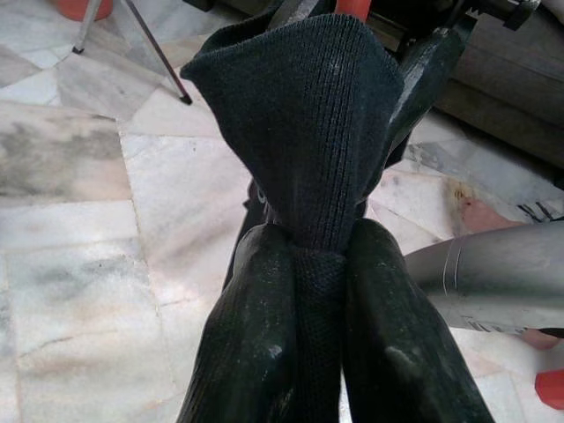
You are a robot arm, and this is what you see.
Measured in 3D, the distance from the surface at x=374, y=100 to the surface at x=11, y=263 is 99 centimeters.
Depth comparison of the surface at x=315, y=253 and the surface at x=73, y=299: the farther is the surface at x=73, y=299.
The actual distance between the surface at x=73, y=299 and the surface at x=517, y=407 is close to 112 centimeters.
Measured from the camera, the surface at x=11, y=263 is 82 centimeters away.
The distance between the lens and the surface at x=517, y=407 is 91 centimeters.
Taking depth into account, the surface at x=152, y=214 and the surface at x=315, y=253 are 91 centimeters apart.
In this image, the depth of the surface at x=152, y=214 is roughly 92 centimeters.
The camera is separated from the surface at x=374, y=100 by 8 centimeters.
